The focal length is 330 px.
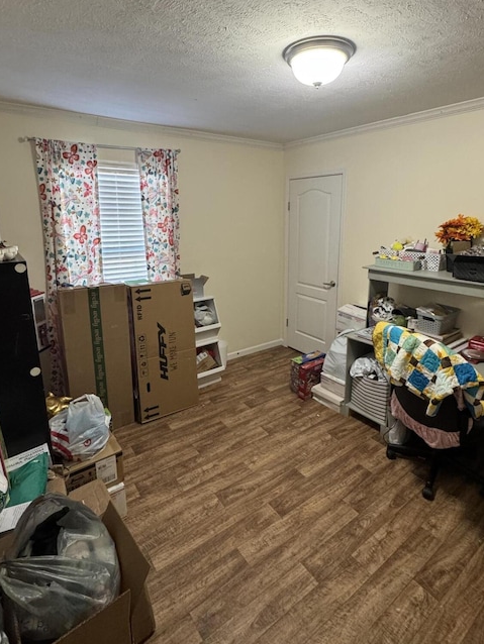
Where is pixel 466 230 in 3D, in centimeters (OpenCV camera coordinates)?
(162, -67, 228)

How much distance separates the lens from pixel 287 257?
408 centimetres

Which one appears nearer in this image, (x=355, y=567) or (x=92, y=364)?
(x=355, y=567)

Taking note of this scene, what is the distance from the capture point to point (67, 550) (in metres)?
1.06

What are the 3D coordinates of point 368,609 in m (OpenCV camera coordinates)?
(0.55, 1.22, 1.58)

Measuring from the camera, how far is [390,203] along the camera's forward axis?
286 cm

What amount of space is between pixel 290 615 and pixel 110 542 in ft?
3.10

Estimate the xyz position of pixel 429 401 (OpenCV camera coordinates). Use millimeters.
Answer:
(1020, 412, 1829)

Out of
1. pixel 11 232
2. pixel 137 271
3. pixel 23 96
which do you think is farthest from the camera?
pixel 137 271

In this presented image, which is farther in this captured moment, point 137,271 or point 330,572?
point 137,271

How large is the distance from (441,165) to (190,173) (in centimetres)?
224

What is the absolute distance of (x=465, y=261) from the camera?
83.2 inches

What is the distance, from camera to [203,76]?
1.80 metres

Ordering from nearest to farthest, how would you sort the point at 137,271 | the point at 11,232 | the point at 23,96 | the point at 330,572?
the point at 330,572, the point at 23,96, the point at 11,232, the point at 137,271

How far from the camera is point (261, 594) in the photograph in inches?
65.3

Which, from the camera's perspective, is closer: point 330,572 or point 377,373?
point 330,572

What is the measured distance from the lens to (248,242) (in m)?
3.79

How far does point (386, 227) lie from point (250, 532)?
8.45 feet

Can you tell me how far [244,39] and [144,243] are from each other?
2.04 m

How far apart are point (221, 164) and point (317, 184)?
41.7 inches

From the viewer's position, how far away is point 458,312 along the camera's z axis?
8.40ft

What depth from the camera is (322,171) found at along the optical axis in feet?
11.0

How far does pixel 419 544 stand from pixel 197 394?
1.94 m
